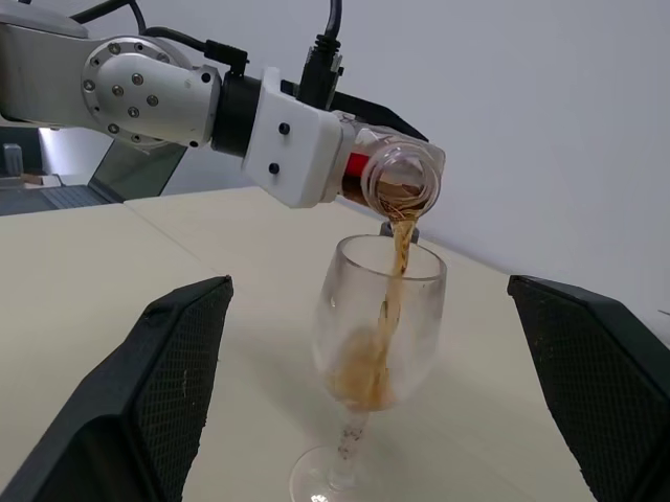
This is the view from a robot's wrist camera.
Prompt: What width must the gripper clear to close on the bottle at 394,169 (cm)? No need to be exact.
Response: 5

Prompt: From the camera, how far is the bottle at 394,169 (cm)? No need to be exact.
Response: 19

